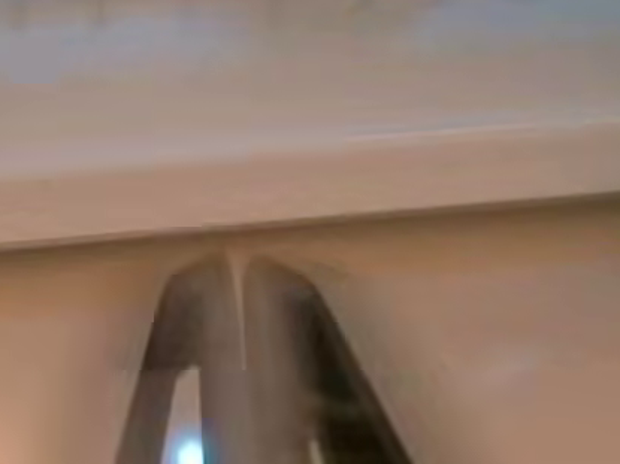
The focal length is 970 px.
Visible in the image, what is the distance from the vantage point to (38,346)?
0.320 meters

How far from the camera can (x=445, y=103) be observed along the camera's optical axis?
1.108ft

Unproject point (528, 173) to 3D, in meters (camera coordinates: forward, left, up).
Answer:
(0.348, -0.071, 0.018)

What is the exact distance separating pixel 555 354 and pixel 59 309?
0.169 m

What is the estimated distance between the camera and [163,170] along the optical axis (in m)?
0.313

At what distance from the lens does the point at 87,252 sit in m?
0.345

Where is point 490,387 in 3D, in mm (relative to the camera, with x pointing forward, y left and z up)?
(332, -58, -52)

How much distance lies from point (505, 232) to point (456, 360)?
60 mm

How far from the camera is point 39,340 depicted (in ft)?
1.054

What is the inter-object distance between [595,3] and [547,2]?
0.054 ft

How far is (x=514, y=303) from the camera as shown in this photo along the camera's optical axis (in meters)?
0.353

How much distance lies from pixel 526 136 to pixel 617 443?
10.3 centimetres

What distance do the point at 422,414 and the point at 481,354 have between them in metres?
0.032

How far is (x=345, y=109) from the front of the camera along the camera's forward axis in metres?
0.331

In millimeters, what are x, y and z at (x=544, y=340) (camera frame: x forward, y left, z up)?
(345, -78, -38)

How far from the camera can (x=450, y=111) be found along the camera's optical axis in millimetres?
336

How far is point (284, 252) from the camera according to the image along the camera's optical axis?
35.5 centimetres
